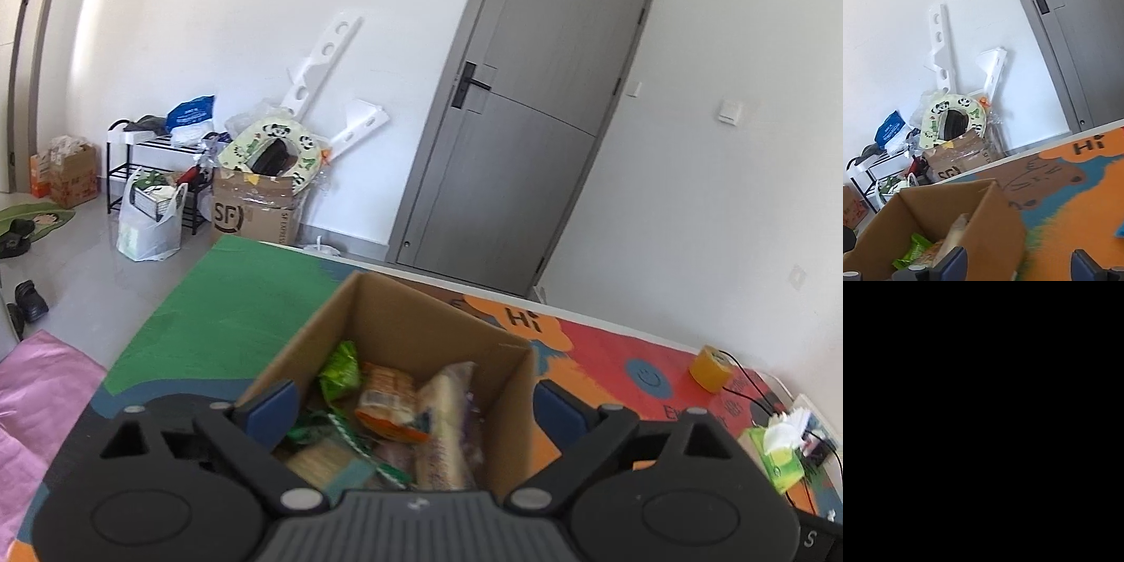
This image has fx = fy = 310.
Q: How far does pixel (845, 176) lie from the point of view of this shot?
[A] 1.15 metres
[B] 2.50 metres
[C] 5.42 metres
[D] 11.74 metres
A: [B] 2.50 metres
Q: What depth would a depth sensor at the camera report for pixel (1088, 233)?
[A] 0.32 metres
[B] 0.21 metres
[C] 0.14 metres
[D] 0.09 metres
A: [A] 0.32 metres
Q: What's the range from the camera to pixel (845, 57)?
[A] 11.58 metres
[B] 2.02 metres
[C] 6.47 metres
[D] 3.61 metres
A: [B] 2.02 metres
